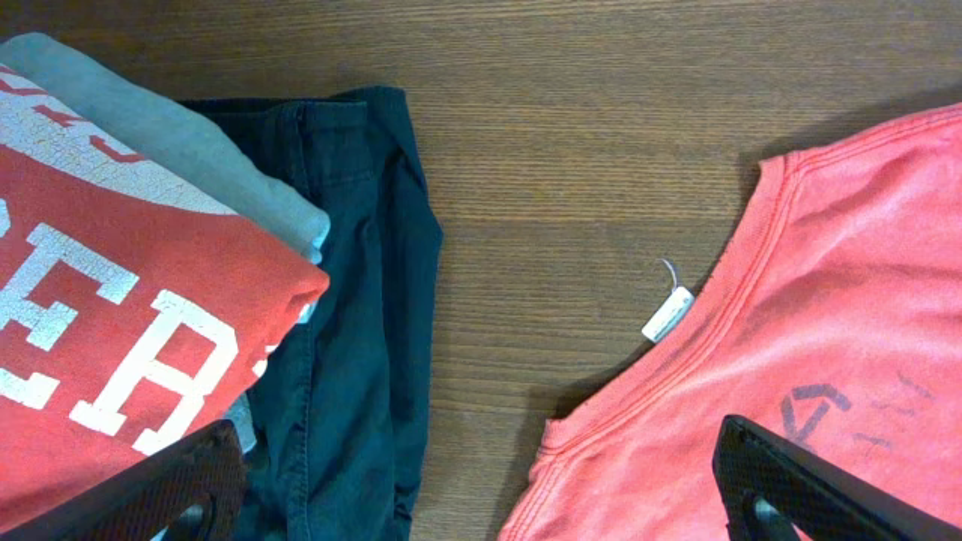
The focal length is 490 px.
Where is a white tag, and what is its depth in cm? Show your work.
Position in the image: (677, 305)
Opposite edges: (649, 339), (687, 291)
Size in pixels = √((687 - 649)² + (339 - 291)²) = 61 px
Real size ≈ 3.2 cm
Depth = focal length × real size / size in pixels = 490 × 3.2 / 61 = 25.7 cm
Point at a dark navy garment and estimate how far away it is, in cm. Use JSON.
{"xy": [338, 395], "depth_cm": 22.3}
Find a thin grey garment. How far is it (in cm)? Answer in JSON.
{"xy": [152, 125], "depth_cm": 20.1}
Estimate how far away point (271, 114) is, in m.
0.22
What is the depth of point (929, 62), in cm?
25.3
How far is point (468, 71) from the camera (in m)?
0.27
